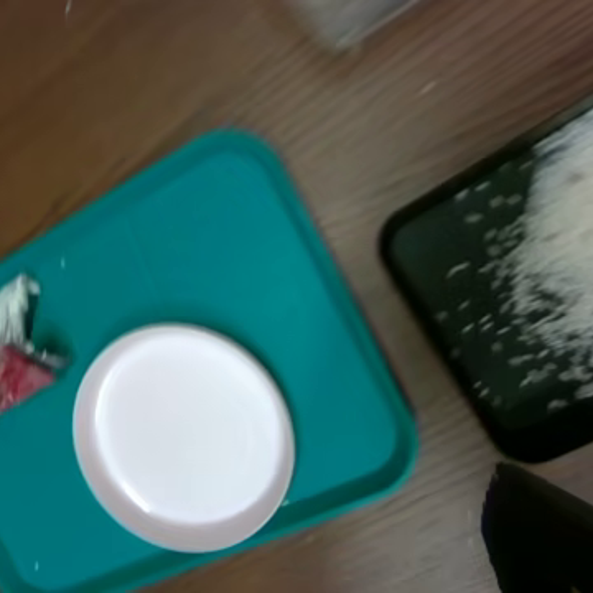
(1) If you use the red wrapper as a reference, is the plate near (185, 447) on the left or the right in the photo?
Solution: right
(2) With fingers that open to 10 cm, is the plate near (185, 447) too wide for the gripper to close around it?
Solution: yes
